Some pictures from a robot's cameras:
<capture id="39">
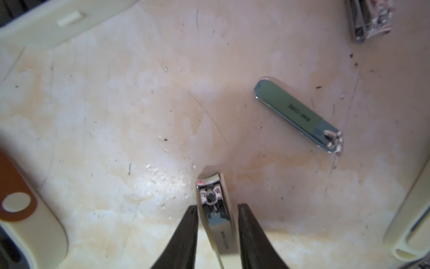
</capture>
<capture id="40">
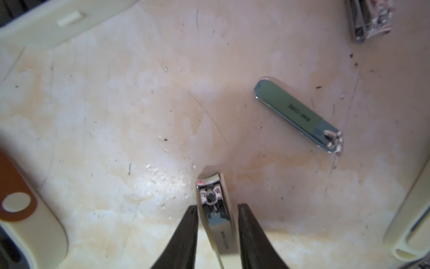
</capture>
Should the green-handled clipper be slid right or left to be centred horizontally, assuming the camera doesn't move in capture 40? Left
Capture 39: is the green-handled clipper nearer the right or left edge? Right
